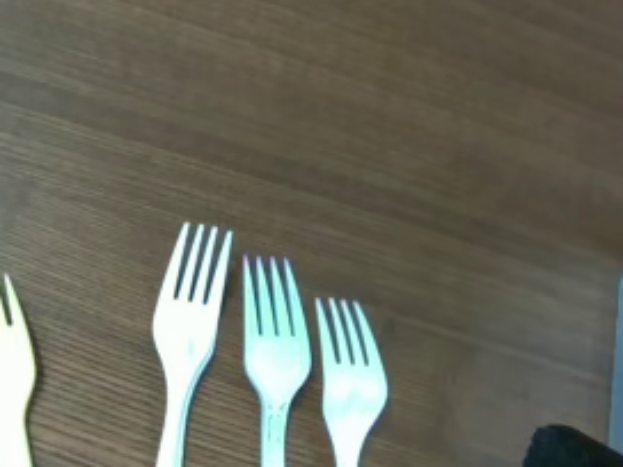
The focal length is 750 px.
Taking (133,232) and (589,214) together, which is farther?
(589,214)

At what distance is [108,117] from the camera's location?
12.66 inches

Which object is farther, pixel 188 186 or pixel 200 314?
pixel 188 186

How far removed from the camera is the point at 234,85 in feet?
1.146

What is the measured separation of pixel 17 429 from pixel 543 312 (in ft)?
0.794

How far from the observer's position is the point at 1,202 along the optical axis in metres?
0.293

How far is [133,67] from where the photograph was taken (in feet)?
1.094

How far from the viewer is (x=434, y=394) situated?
1.111 ft

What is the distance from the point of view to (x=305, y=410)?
31.6 cm

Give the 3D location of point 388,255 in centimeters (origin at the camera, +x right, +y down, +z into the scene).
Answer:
(3.3, 1.0, 35.1)

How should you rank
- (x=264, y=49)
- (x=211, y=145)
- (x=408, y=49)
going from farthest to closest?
(x=408, y=49), (x=264, y=49), (x=211, y=145)

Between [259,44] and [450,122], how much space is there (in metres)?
0.103

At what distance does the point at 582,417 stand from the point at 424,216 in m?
0.113

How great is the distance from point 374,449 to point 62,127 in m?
0.191

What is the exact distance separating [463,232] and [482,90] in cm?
8.1

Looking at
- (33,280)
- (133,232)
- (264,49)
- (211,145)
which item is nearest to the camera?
(33,280)

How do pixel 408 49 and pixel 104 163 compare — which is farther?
pixel 408 49

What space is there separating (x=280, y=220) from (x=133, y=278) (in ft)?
0.236

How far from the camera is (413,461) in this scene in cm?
32.6

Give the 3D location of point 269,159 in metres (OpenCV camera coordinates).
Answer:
(-0.020, -0.034, 0.344)

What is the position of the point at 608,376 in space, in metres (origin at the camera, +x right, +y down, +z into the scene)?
(0.133, 0.065, 0.374)

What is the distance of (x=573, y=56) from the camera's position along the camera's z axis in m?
0.429

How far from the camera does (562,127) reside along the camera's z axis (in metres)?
0.411
